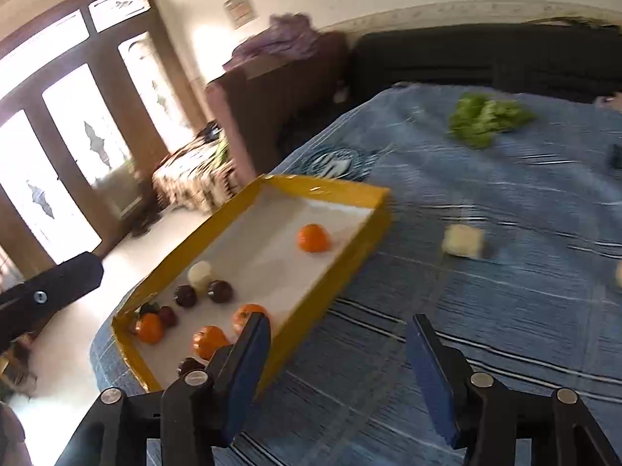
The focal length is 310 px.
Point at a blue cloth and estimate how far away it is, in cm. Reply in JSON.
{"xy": [515, 344], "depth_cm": 19.8}
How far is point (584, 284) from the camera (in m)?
0.206
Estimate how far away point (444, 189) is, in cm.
35.7
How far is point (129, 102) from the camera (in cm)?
227.1
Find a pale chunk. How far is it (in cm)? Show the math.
Position in the image: (463, 241)
Endpoints: (461, 257), (467, 224)
Size in the image = sqrt((467 - 461)^2 + (257 - 224)^2) = 34 px
Actual size ≈ 3.1 cm
Depth = focal length * actual size / size in the image = 310 * 3.1 / 34 = 28.3 cm
